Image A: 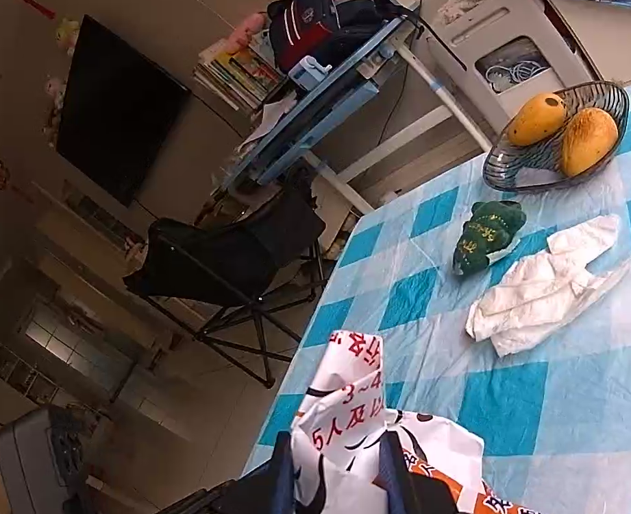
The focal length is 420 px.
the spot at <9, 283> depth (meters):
3.862
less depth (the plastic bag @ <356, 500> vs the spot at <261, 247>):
plastic bag @ <356, 500>
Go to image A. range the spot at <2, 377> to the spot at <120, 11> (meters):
4.129
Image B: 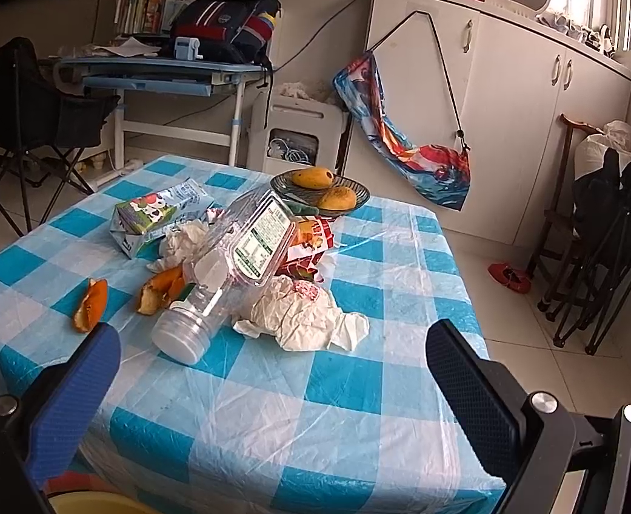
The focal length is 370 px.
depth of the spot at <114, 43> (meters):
1.223
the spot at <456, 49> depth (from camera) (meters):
1.118
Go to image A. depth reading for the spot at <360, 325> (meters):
0.378
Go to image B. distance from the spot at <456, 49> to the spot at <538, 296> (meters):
0.993
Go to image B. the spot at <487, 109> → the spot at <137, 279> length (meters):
1.327
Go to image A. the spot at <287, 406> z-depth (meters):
0.379
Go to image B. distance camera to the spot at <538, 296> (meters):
1.324
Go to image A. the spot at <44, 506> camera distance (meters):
0.108
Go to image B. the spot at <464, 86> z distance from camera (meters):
1.175
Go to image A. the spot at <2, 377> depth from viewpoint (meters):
3.660
